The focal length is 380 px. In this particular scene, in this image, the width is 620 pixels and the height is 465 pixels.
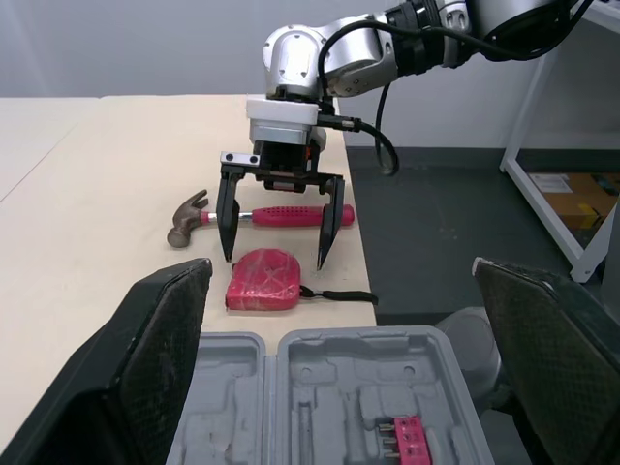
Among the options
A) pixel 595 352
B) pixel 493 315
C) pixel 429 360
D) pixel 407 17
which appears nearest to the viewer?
pixel 595 352

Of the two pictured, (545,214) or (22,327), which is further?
(545,214)

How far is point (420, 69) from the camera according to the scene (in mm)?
318

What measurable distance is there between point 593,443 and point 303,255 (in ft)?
0.979

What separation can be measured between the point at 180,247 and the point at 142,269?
0.039 metres

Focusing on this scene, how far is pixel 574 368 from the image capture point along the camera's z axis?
0.211 feet

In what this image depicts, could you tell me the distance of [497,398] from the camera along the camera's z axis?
1.073 ft

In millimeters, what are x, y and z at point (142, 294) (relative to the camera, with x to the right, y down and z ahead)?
(-32, 12, 72)

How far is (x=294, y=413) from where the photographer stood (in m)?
0.233

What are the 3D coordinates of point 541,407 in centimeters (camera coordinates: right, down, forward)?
(4.5, 3.4, 7.4)

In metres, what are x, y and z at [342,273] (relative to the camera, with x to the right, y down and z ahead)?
(0.028, 0.035, 0.338)

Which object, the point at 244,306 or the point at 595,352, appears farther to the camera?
the point at 244,306

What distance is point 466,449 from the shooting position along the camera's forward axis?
0.216m

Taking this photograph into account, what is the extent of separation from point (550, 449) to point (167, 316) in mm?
76

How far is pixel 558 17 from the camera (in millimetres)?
270

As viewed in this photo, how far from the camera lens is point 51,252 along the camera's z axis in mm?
350

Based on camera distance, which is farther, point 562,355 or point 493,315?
point 493,315

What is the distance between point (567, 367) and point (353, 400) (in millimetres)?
198

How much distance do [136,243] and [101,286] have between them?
0.054m

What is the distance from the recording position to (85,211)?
39.6 cm

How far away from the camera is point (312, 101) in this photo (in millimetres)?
306

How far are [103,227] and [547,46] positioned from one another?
422 millimetres

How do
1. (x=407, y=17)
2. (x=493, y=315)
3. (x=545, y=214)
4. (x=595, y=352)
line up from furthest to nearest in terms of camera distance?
(x=545, y=214) → (x=407, y=17) → (x=493, y=315) → (x=595, y=352)
